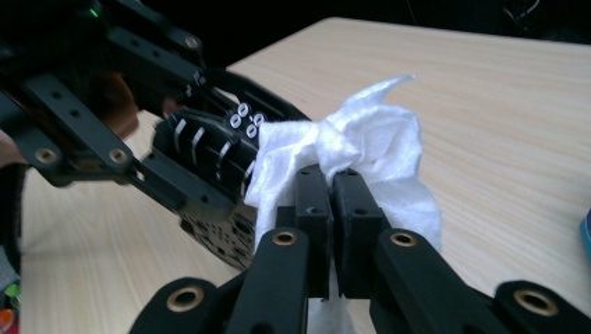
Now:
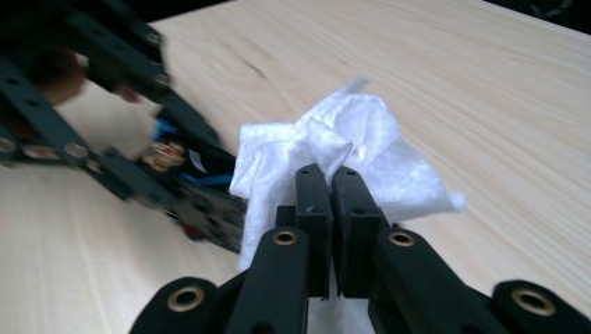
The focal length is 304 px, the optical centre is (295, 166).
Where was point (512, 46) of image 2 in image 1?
[438, 59]
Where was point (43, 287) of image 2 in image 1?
[99, 292]
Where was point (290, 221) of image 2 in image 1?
on the gripper
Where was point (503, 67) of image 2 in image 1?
[430, 77]
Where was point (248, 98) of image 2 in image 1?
hidden
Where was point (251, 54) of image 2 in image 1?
hidden
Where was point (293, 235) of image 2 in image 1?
on the gripper
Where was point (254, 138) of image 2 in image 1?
moved
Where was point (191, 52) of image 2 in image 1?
hidden
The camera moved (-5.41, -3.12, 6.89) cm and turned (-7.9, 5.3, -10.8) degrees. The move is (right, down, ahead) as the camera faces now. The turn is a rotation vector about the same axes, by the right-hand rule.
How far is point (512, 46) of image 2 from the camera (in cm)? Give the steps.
In image 1: (438, 59)
Lens distortion: small
Corrected for the turn = (438, 59) rotated by (7.9, -5.3, 10.8) degrees = (433, 42)
Parallax in x = 433 - 512 = -79 px
Pixels from centre = 433 - 295 = 138 px
Depth = (focal length · move right - pixels from centre · move ahead) / parallax = (304 · (-5.41) - 138 · 6.89) / (-79) = (-1644.64 - 950.82) / (-79) = -2595.46 / (-79) = 32.9 cm
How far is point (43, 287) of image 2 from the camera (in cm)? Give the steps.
In image 1: (99, 292)
Lens distortion: small
Corrected for the turn = (99, 292) rotated by (7.9, -5.3, 10.8) degrees = (48, 210)
Parallax in y = 210 - 287 = -77 px
Pixels from centre = 210 - 166 = 44 px
Depth = (focal length · move down - pixels from centre · move ahead) / parallax = (304 · (-3.12) - 44 · 6.89) / (-77) = (-948.48 - 303.16) / (-77) = -1251.64 / (-77) = 16.3 cm
